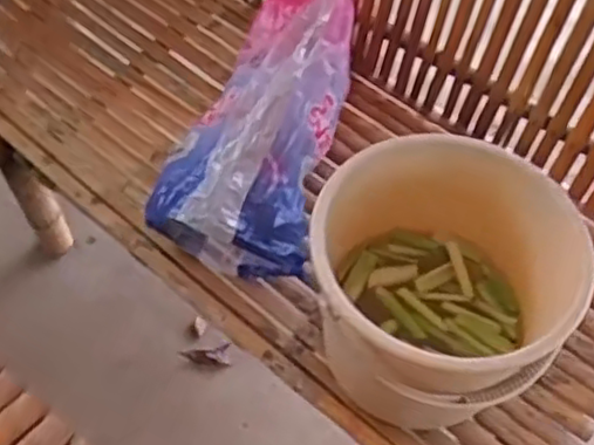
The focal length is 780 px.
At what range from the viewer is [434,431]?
3.429 feet

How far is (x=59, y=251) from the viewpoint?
1595 mm

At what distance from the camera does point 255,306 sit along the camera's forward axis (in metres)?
1.141

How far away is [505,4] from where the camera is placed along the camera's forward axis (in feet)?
3.737

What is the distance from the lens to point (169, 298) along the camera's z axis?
63.21 inches

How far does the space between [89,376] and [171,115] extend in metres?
0.548

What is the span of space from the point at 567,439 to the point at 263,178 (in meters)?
0.536

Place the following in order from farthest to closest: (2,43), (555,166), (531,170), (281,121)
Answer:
1. (2,43)
2. (555,166)
3. (281,121)
4. (531,170)

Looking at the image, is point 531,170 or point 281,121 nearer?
point 531,170

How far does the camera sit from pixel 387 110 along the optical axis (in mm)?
1351

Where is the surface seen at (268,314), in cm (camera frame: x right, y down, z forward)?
(-4.1, 13.4, 113.7)

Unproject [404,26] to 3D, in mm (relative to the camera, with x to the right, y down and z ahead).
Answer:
(177, -323, 1286)

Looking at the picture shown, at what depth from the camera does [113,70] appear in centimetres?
138.7

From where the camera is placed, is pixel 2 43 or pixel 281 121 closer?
pixel 281 121

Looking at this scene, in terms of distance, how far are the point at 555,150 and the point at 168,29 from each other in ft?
2.373

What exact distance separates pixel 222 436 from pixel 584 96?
87.5 centimetres

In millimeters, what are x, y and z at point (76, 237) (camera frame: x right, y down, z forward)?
(-458, 30, 1605)

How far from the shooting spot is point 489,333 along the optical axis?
102.4 centimetres

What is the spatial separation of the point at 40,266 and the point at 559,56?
1.066m

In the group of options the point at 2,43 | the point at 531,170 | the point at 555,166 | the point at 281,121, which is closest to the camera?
the point at 531,170

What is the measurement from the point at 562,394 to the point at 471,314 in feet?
0.601

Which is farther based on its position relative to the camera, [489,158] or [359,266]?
[359,266]

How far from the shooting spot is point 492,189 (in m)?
0.996
